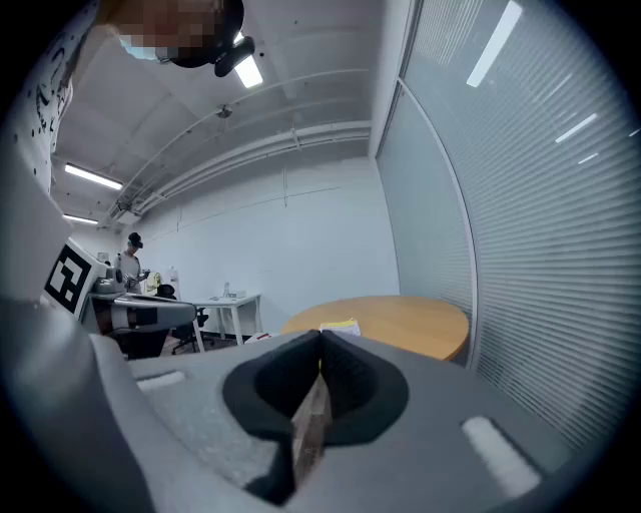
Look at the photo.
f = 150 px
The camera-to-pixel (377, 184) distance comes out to 2.0m.
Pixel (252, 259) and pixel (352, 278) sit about 1.5m from each other.
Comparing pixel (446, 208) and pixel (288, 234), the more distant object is pixel (288, 234).
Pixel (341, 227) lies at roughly 2.1m from the camera.
